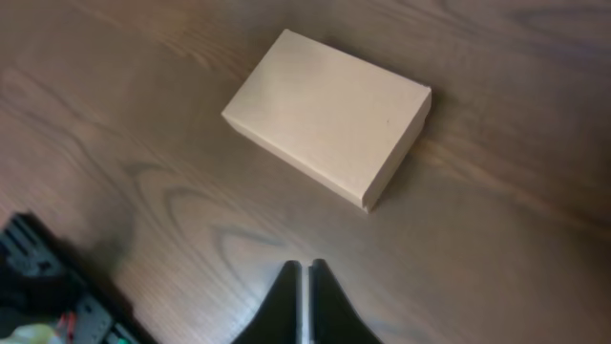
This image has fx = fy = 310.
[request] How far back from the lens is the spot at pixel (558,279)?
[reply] The scene depth at the spot at pixel (558,279) is 31.9 cm.
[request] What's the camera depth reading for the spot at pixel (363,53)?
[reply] The distance from the camera to the spot at pixel (363,53) is 46.4 cm.
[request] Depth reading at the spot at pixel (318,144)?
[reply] The camera sees the spot at pixel (318,144) at a depth of 32.4 cm.
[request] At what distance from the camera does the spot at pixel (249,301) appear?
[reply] Judging by eye, the spot at pixel (249,301) is 39.7 cm from the camera.
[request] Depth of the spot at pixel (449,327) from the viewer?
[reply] In this image, the depth of the spot at pixel (449,327) is roughly 33.2 cm.
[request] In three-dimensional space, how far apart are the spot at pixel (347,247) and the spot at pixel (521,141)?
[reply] The distance separating the spot at pixel (347,247) and the spot at pixel (521,141) is roughly 24.4 cm.
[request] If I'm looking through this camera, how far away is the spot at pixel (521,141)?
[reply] The range from the camera to the spot at pixel (521,141) is 36.8 cm.
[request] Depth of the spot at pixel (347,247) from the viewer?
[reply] Seen from the camera, the spot at pixel (347,247) lies at a depth of 38.6 cm.
